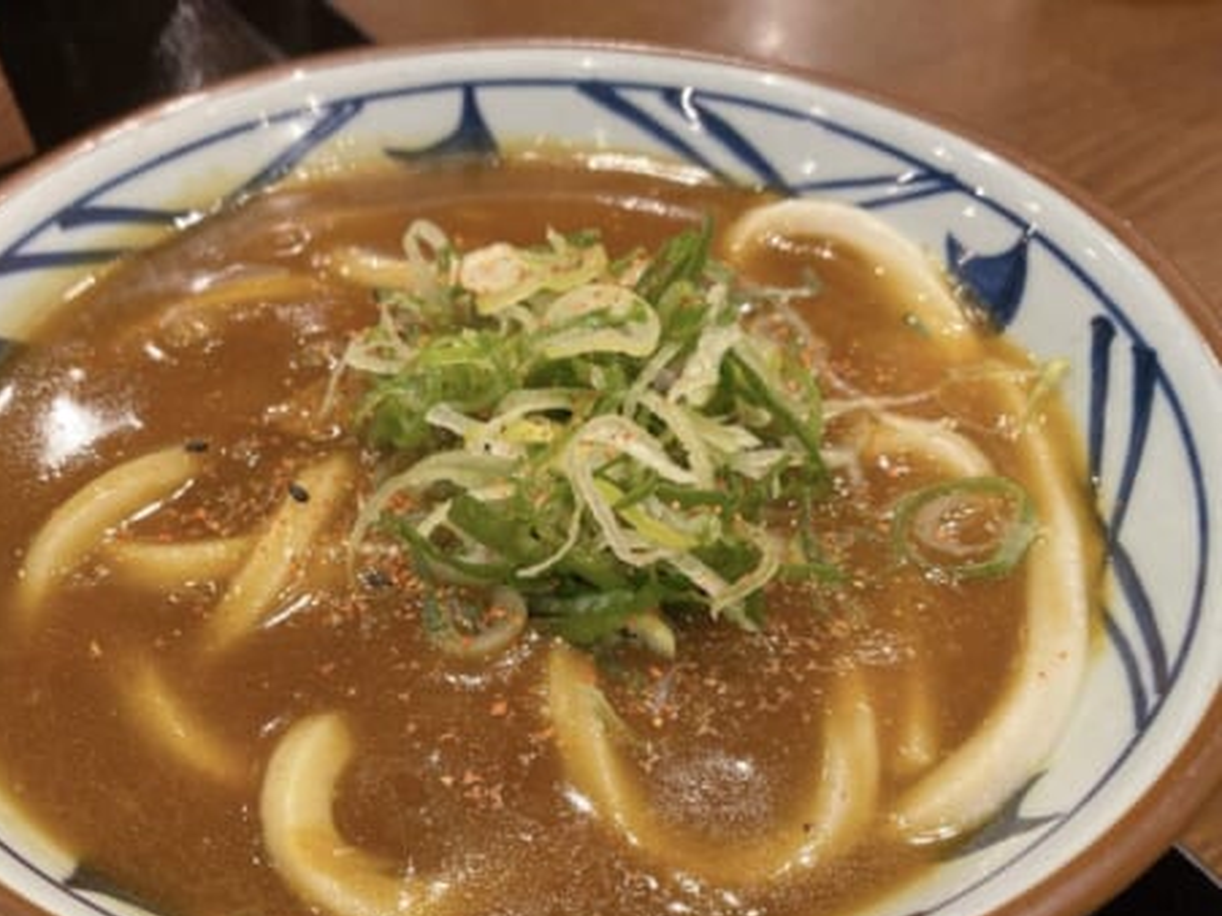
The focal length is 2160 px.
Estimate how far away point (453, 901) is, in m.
0.261
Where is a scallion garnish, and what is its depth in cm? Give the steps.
Location: (589, 434)
Endpoints: (350, 348), (806, 516)
Span in the image = √((806 - 350)² + (516 - 348)²) = 486 px
Actual span ≈ 6.7 cm
Depth = focal length × actual span / span in the image = 2160 × 6.7 / 486 = 29.8 cm
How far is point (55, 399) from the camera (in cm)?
32.9
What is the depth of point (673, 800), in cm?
27.0
